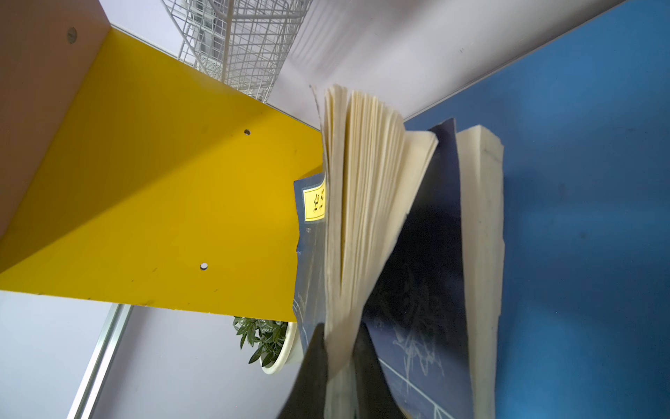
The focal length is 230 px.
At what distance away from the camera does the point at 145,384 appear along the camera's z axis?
46.9 centimetres

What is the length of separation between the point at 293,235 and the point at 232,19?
0.593ft

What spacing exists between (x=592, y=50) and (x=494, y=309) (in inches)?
4.89

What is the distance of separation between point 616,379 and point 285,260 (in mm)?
226

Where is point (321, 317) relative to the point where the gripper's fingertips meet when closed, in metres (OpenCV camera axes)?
(-0.010, 0.022, 0.062)

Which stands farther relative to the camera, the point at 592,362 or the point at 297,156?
the point at 297,156

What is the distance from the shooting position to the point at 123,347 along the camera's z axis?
0.455m

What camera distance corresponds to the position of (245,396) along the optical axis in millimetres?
550

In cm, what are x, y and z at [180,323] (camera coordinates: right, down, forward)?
(-33.4, 24.1, 49.9)

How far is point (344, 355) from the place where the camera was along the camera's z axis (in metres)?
0.078

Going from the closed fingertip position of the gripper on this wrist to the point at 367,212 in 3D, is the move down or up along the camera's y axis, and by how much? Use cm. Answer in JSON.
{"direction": "up", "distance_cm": 4.7}

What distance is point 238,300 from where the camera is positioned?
0.223m

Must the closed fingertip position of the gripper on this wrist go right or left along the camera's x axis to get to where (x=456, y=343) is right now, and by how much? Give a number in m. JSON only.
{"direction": "right", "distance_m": 0.054}

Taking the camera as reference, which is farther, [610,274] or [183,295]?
[183,295]

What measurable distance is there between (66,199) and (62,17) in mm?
115

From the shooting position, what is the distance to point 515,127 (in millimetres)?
133

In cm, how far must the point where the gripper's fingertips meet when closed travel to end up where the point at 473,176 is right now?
9.0

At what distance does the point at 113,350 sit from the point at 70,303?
111 mm

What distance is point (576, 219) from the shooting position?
100 millimetres

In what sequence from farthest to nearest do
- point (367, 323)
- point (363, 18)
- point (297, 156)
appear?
point (363, 18) → point (297, 156) → point (367, 323)

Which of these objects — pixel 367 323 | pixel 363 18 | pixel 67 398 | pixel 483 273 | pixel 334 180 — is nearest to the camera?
pixel 334 180

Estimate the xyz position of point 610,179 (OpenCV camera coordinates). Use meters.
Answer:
(0.110, -0.009, 0.095)

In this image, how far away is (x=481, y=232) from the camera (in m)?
0.107

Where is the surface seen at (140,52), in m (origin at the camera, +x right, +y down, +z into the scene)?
(-0.175, -0.124, 0.208)

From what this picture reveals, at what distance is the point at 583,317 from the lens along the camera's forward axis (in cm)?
9.1

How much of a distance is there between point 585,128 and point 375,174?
0.336 feet

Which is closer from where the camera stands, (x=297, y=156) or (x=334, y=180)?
(x=334, y=180)
